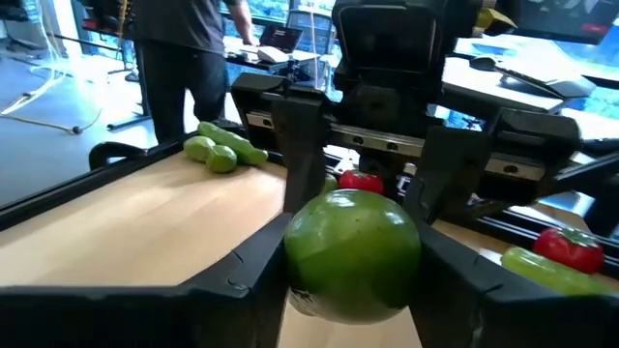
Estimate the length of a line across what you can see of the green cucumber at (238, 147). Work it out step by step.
Real span ≈ 14.6 cm
Opposite edges: (200, 124), (263, 162)
Span in the image = √((263 - 200)² + (162 - 124)²) = 74 px
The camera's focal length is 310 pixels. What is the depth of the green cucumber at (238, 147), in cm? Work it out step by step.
Depth = focal length × real span / span in the image = 310 × 14.6 / 74 = 61.2 cm
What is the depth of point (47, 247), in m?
0.344
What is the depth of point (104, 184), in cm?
46.1
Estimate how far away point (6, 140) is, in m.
2.277
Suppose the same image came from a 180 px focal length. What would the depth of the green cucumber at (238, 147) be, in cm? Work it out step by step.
Depth = focal length × real span / span in the image = 180 × 14.6 / 74 = 35.5 cm
